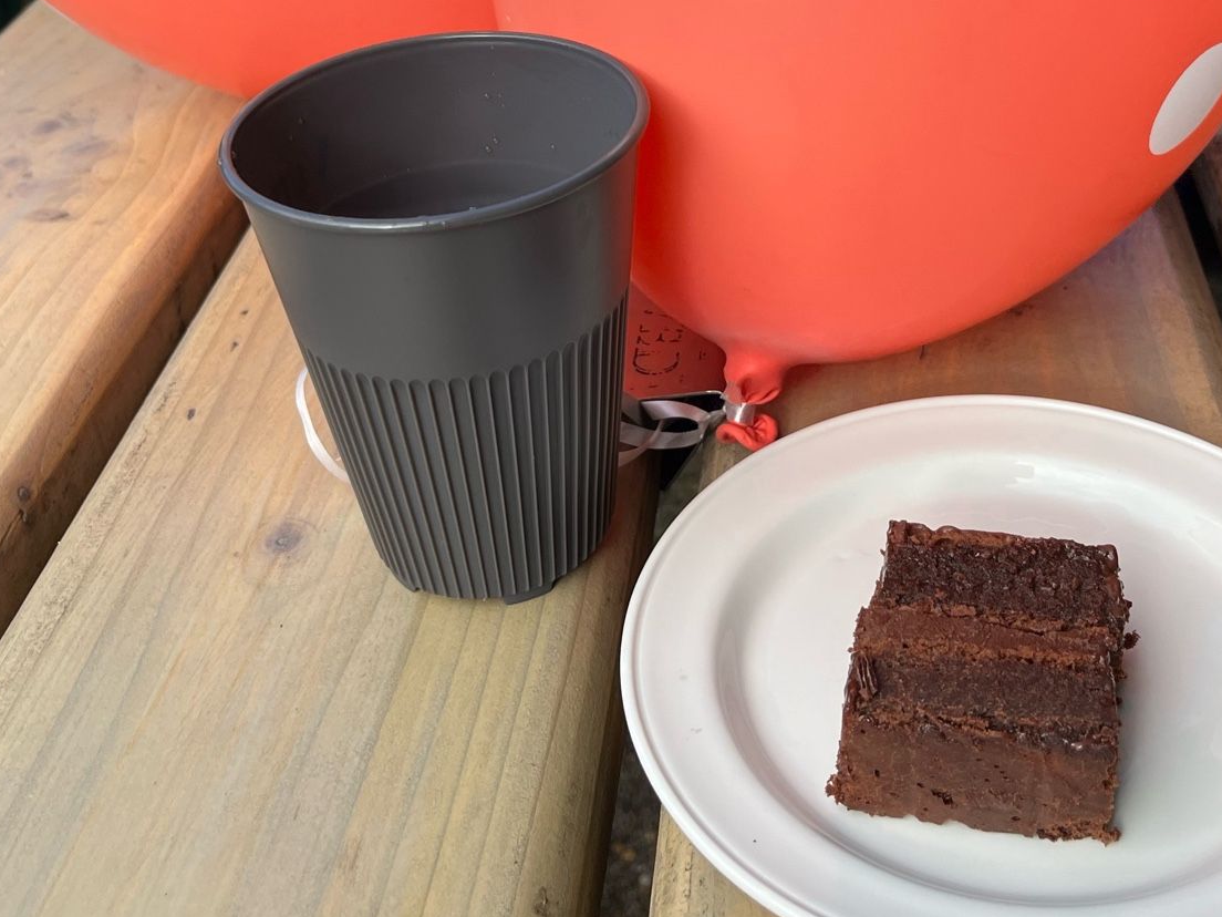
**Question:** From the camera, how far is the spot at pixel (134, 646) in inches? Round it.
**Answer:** Looks like 21 inches.

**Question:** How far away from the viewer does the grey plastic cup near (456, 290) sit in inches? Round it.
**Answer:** Its depth is about 19 inches.

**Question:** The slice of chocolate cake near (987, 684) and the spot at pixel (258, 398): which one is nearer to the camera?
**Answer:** The slice of chocolate cake near (987, 684), by the look of it.

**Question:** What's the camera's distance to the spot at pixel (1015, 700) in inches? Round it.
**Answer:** About 18 inches.

